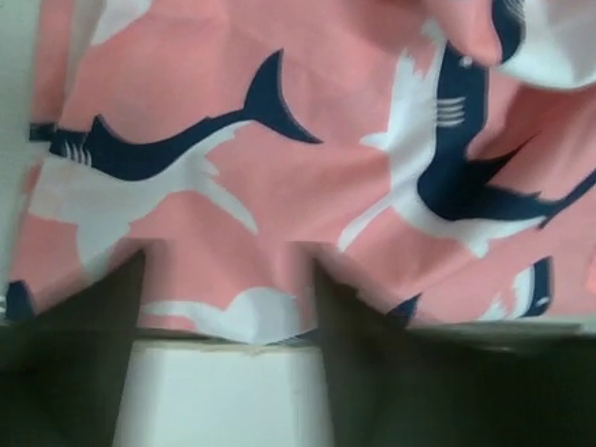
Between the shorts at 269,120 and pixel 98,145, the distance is 0.070 metres.
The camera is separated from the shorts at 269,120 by 0.223 metres.
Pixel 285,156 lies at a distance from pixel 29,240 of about 0.115 metres.
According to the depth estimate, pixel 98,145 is 0.198 metres from the camera.
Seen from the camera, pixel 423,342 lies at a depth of 0.081 metres.
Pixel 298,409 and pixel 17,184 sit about 0.279 metres from each other.
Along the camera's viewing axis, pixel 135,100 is 0.192 metres out.
